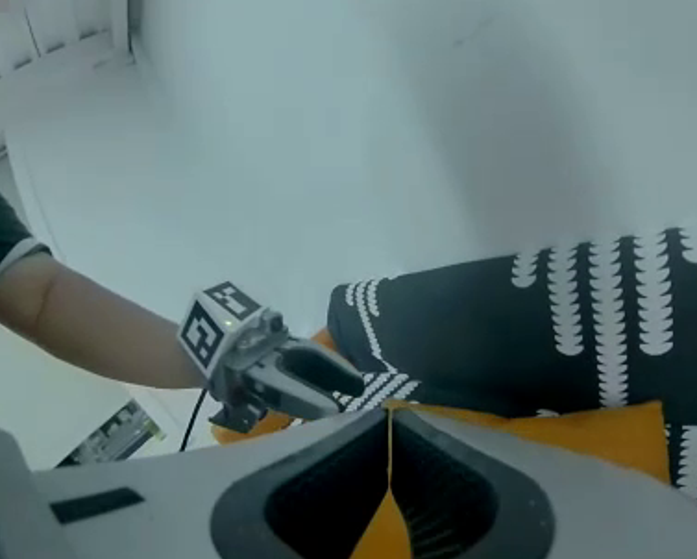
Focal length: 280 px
> At what distance from the camera does the spot at <446, 197> appear? Round it. Tell me briefly.
Somewhere near 18 inches.
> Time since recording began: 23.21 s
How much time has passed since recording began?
23.21 seconds
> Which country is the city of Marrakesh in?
Morocco
> Determine whether the cushion seen at <614, 441> is positioned at a distance of less than 4 inches from the camera. Answer yes or no.
No.
> Does the camera see the spot at <623, 365> from a shorter distance than the spot at <148, 213>? Answer yes or no.
Yes.
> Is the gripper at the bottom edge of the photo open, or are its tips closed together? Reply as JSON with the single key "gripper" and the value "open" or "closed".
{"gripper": "closed"}
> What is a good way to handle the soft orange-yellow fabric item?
Pinch it gently by an edge or corner and lift it slowly so the fabric isn't pulled or torn.
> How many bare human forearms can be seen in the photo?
Just one
